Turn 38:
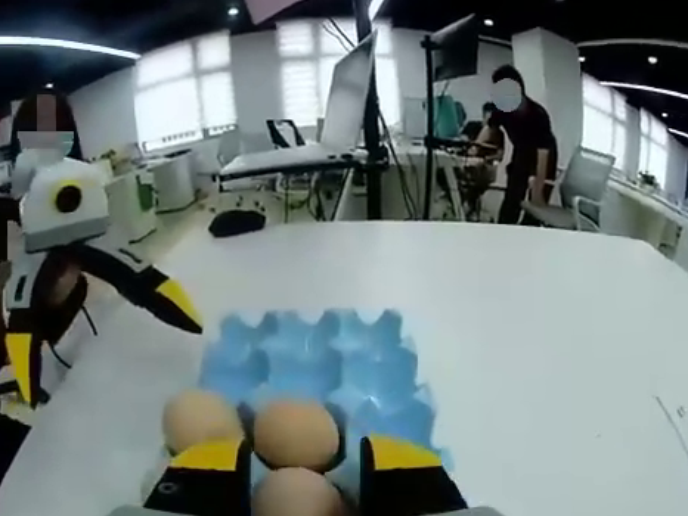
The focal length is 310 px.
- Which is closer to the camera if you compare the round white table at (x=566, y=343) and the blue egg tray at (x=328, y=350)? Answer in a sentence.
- From the camera's viewpoint, the closer of the round white table at (x=566, y=343) and the blue egg tray at (x=328, y=350) is the blue egg tray.
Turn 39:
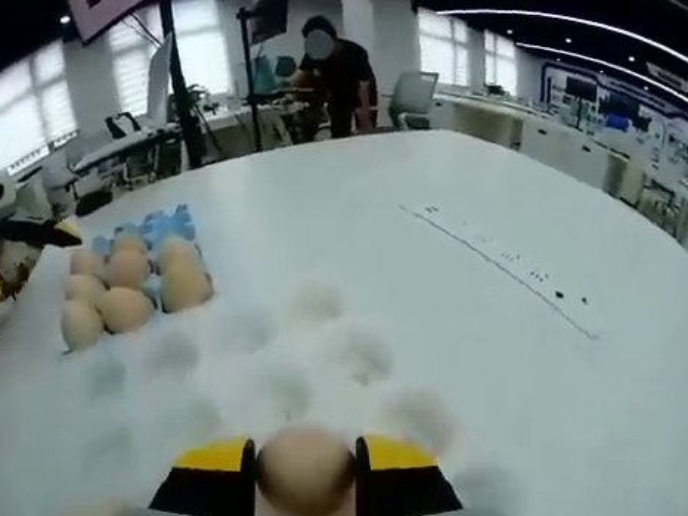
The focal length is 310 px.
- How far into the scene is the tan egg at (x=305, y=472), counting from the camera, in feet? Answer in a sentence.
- The distance from the camera to the tan egg at (x=305, y=472) comes out to 0.3 feet.
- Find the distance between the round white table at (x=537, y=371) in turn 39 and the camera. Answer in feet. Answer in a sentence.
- The depth of the round white table at (x=537, y=371) in turn 39 is 0.6 feet.
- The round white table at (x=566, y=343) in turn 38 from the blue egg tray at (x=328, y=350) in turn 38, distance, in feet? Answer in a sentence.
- A straight line from the round white table at (x=566, y=343) in turn 38 to the blue egg tray at (x=328, y=350) in turn 38 would be 0.8 feet long.
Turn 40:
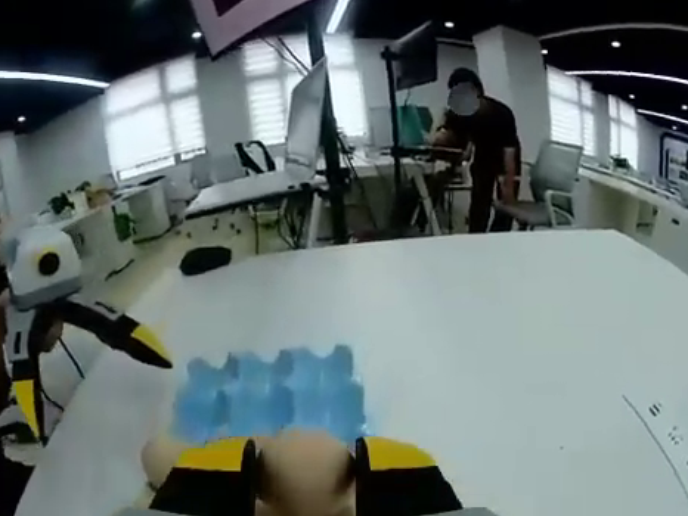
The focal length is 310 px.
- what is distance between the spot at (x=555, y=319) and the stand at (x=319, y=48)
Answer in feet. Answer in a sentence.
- The actual distance between the spot at (x=555, y=319) and the stand at (x=319, y=48) is close to 2.3 feet.
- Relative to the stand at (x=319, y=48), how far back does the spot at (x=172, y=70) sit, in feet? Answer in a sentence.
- The camera's distance to the spot at (x=172, y=70) is greater than its distance to the stand at (x=319, y=48) by 8.5 feet.
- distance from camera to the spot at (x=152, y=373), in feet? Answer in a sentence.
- The distance from the camera to the spot at (x=152, y=373) comes out to 0.9 feet.
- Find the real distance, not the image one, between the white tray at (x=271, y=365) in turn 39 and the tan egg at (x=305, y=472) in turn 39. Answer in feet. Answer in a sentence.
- The tan egg at (x=305, y=472) in turn 39 lies at a distance from the white tray at (x=271, y=365) in turn 39 of about 0.3 feet.
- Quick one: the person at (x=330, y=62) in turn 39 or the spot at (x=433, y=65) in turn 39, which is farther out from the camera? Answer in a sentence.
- Of the spot at (x=433, y=65) in turn 39 and the person at (x=330, y=62) in turn 39, the camera is farther from the spot at (x=433, y=65) in turn 39.
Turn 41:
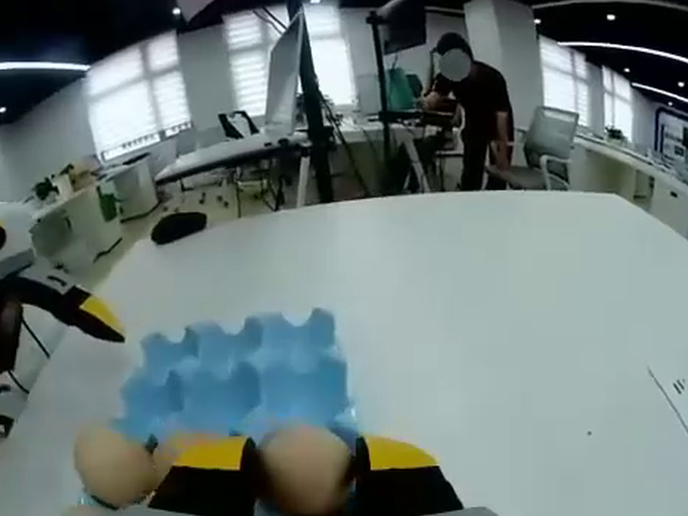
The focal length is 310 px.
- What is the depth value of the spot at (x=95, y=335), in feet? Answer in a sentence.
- The distance between the lens and the spot at (x=95, y=335) is 0.6 feet.
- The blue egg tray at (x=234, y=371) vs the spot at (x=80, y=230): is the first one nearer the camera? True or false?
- true
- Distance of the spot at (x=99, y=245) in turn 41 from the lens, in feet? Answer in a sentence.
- The distance between the lens and the spot at (x=99, y=245) in turn 41 is 7.7 feet.
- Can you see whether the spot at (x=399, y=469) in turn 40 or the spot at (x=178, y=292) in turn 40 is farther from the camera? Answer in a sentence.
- Comparing the spot at (x=178, y=292) in turn 40 and the spot at (x=399, y=469) in turn 40, the more distant object is the spot at (x=178, y=292) in turn 40.
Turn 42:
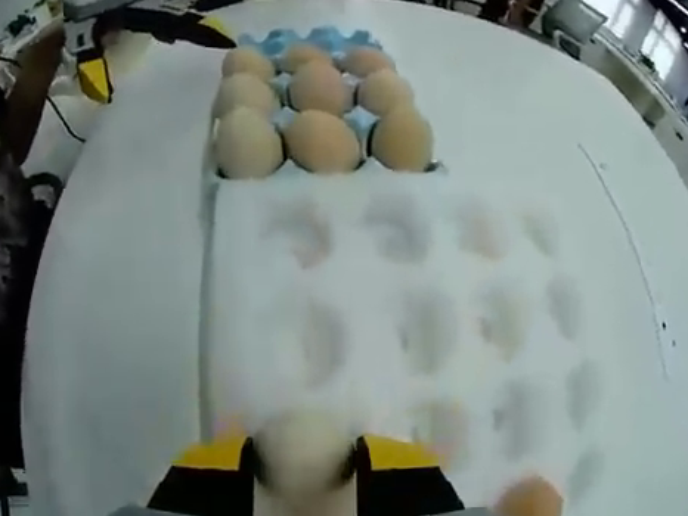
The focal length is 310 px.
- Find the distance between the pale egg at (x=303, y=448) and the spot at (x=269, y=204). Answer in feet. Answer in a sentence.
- Measured point to point, the pale egg at (x=303, y=448) and the spot at (x=269, y=204) are 0.4 feet apart.
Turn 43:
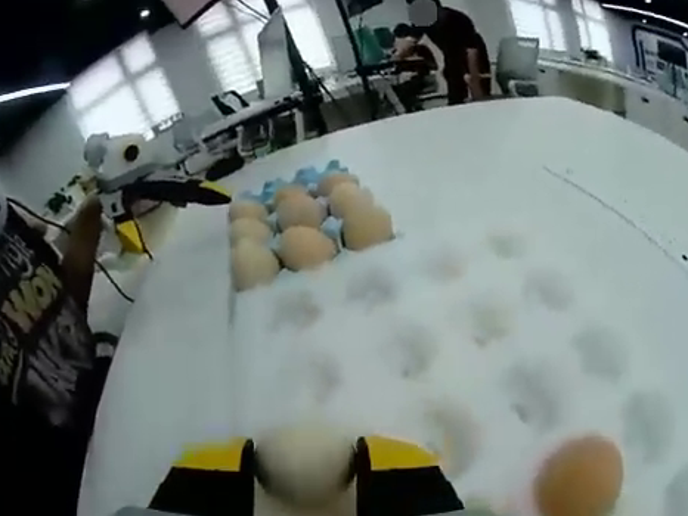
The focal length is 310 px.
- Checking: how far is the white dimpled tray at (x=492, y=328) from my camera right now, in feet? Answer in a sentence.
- The white dimpled tray at (x=492, y=328) sits 0.5 feet from the camera.
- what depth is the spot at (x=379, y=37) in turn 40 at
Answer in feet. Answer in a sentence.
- The distance between the lens and the spot at (x=379, y=37) in turn 40 is 11.4 feet.
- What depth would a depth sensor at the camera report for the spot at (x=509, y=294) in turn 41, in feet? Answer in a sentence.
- The range from the camera to the spot at (x=509, y=294) in turn 41 is 0.9 feet.
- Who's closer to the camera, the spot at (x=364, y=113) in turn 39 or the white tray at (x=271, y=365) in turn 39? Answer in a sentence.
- Of the spot at (x=364, y=113) in turn 39 and the white tray at (x=271, y=365) in turn 39, the one in front from the camera's view is the white tray at (x=271, y=365) in turn 39.
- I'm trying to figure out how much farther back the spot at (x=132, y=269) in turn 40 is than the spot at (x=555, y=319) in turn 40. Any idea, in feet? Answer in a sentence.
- Measured from the camera, the spot at (x=132, y=269) in turn 40 sits behind the spot at (x=555, y=319) in turn 40 by 7.2 feet.
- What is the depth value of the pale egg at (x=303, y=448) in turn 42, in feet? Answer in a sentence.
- The distance from the camera to the pale egg at (x=303, y=448) in turn 42 is 0.3 feet.
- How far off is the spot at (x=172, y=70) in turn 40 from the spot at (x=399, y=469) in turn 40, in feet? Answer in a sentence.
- The distance from the spot at (x=399, y=469) in turn 40 to the spot at (x=172, y=70) in turn 40 is 15.5 feet.
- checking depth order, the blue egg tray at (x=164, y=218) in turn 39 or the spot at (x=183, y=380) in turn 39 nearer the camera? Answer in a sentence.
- Of the blue egg tray at (x=164, y=218) in turn 39 and the spot at (x=183, y=380) in turn 39, the shallower in depth is the spot at (x=183, y=380) in turn 39.
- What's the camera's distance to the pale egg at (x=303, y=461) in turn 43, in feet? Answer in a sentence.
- The distance between the lens and the pale egg at (x=303, y=461) in turn 43 is 0.3 feet.
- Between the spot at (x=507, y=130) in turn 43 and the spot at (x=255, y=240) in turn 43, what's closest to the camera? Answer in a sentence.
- Looking at the spot at (x=507, y=130) in turn 43 and the spot at (x=255, y=240) in turn 43, what sits nearer the lens is the spot at (x=255, y=240) in turn 43.
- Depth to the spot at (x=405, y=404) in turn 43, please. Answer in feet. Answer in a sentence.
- The z-distance from the camera to the spot at (x=405, y=404) in turn 43 is 0.4 feet.
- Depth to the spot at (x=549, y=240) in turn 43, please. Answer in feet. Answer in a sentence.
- Along the camera's viewing axis, the spot at (x=549, y=240) in turn 43 is 0.8 feet out.
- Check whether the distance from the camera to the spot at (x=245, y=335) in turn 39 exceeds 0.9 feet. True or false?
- false
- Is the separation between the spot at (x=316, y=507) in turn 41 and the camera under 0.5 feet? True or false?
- true
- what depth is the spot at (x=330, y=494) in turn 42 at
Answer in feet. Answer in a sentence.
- The camera is separated from the spot at (x=330, y=494) in turn 42 by 0.3 feet.
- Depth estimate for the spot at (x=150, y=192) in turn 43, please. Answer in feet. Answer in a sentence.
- The photo places the spot at (x=150, y=192) in turn 43 at a depth of 1.2 feet.
